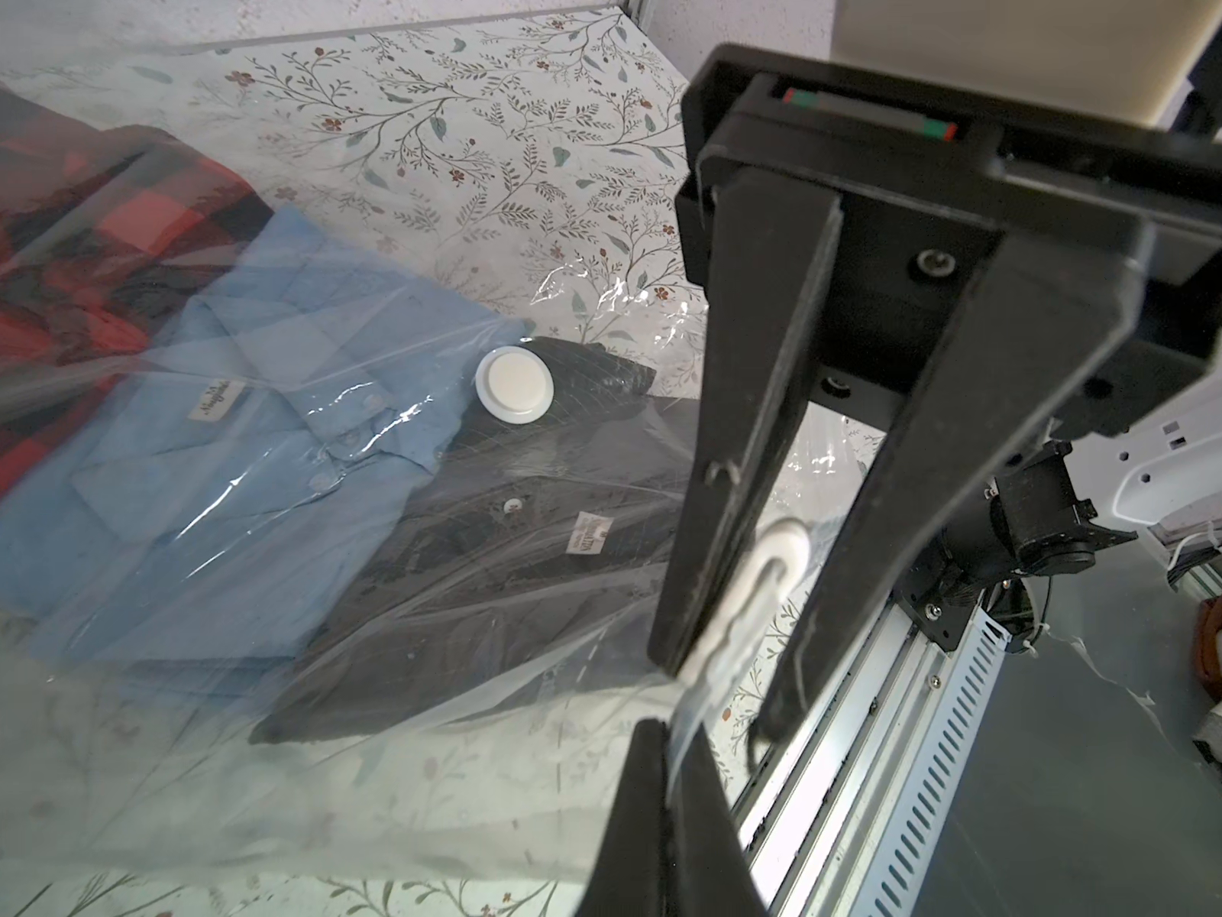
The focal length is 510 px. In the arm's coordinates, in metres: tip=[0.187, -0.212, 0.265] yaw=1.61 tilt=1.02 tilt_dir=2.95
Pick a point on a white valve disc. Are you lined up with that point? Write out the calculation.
White valve disc: pixel (515, 385)
Spot straight below the gripper: (529, 753)
Offset right in the picture ≈ -0.043 m
Offset up in the picture ≈ 0.222 m
Picture right, in the arm's axes = (cos(yaw), sin(yaw)) = (cos(1.61), sin(1.61)) = (-0.039, 0.999)
Picture up, in the arm's axes = (-sin(yaw), cos(yaw)) = (-0.999, -0.039)
Move = offset right × picture right + offset up × picture up = -0.043 × (-0.039, 0.999) + 0.222 × (-0.999, -0.039) = (-0.220, -0.052) m
New position = tip + move = (0.187, -0.212) + (-0.220, -0.052) = (-0.033, -0.264) m
Distance to move = √((-0.220)² + (-0.052)²) = 0.226 m
Lined up (within 0.02 m)? 0.226 ≥ 0.02, so no
